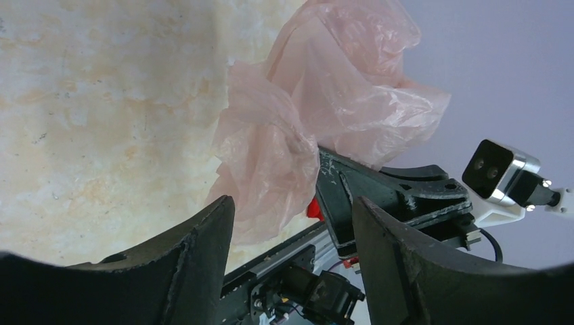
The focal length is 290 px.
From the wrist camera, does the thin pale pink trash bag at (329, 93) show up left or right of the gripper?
right

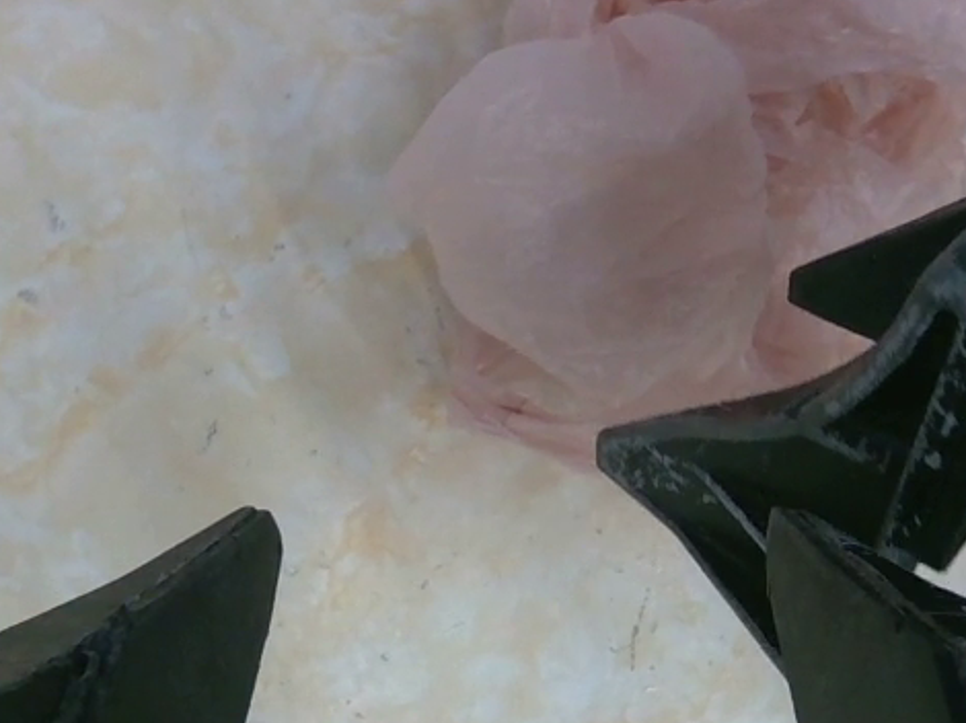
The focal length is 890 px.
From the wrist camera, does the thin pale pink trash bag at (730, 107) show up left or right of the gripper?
right

